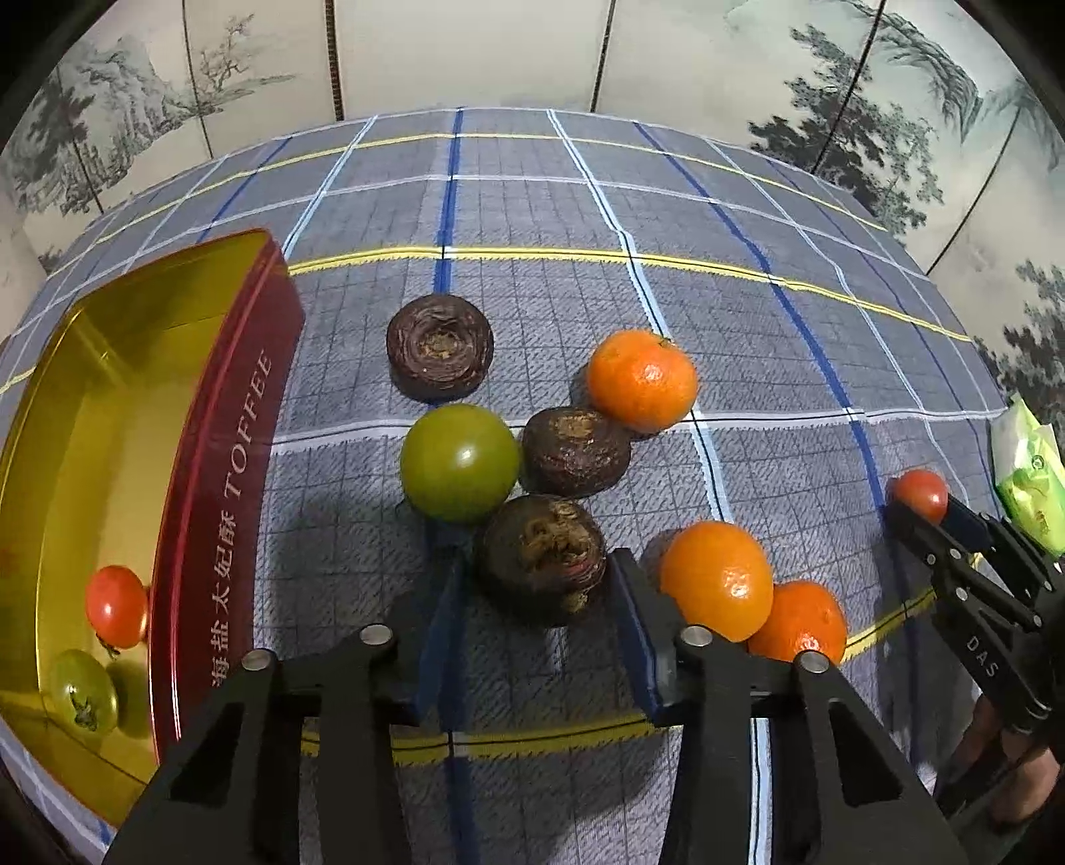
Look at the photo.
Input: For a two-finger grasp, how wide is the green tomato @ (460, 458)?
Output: Approx. 0.034 m
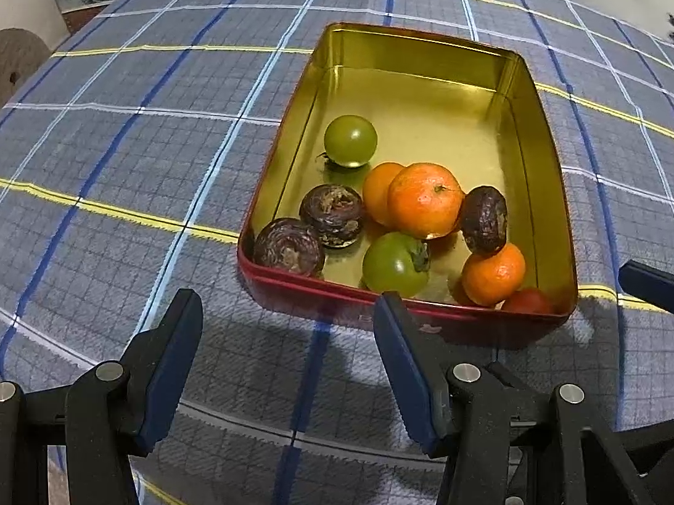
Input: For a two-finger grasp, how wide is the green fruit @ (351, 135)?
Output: Approx. 0.035 m
